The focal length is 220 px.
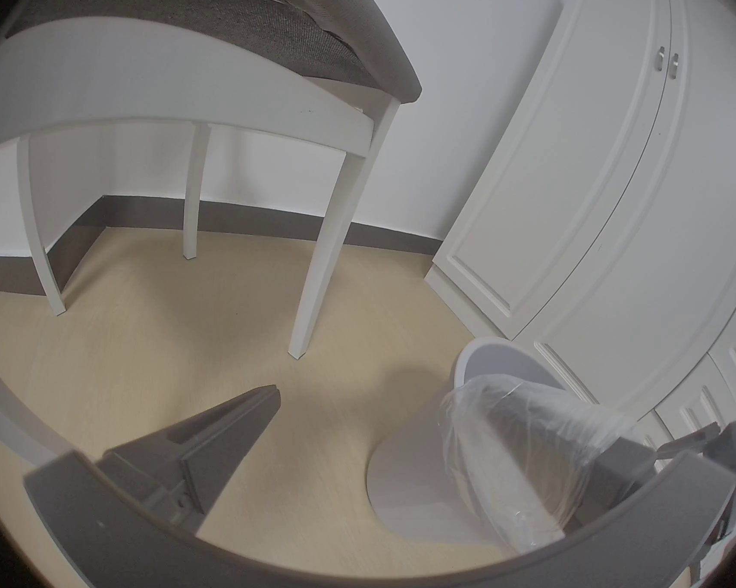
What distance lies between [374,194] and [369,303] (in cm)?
41.1

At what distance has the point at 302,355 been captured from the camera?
40.4 cm

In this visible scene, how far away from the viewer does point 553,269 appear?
1.526 ft

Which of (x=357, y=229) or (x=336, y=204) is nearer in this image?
(x=336, y=204)

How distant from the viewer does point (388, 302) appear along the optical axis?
2.149ft

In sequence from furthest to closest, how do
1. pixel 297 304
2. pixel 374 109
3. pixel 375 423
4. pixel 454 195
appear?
pixel 454 195 > pixel 297 304 > pixel 375 423 > pixel 374 109

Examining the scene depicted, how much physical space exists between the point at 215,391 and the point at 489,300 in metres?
0.701

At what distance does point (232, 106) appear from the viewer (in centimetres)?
7.3

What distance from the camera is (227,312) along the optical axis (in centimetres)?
40.6

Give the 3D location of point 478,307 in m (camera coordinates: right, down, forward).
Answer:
(0.348, 0.045, 0.658)

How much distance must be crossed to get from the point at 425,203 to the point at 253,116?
90.7cm

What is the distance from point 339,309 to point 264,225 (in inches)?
14.64

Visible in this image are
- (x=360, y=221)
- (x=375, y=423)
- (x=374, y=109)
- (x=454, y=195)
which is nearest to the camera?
(x=374, y=109)

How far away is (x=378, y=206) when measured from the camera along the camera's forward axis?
0.800 metres

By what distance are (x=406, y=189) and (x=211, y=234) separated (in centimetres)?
68.8

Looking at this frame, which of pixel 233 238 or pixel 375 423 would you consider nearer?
pixel 375 423

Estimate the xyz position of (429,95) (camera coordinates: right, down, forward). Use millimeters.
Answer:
(195, -648, 550)

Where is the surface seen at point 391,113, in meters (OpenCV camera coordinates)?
(0.023, -0.186, 0.187)

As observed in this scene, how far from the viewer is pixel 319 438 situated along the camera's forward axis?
1.011ft

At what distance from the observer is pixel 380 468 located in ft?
0.829

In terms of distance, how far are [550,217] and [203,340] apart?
32.51 inches

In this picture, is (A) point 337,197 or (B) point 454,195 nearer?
(A) point 337,197

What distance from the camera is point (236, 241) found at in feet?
1.915
